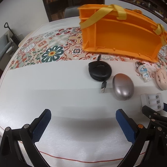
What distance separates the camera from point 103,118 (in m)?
0.147

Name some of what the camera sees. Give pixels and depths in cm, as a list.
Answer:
- floral patterned runner [45, 51]: 27.3 cm
- white tabletop [45, 92]: 18.6 cm

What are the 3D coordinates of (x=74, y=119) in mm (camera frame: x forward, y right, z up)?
(151, -19, -75)

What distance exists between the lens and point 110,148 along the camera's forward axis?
113 millimetres

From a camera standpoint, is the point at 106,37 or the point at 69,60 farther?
the point at 69,60

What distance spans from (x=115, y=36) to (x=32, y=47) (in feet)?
1.252

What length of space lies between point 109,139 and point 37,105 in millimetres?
185

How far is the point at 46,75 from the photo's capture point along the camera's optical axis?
0.213 meters

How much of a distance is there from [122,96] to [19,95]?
0.291 m

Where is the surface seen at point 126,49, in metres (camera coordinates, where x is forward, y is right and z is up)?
(0.208, 0.135, 0.110)

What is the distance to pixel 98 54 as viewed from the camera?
23.6cm

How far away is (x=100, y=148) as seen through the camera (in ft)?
0.381

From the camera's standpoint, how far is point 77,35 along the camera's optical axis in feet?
1.014

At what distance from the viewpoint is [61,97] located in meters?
0.178

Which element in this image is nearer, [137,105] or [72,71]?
[137,105]

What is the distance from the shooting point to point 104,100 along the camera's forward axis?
166 mm

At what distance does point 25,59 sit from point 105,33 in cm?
33.4

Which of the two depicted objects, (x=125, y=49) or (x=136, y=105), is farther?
(x=125, y=49)
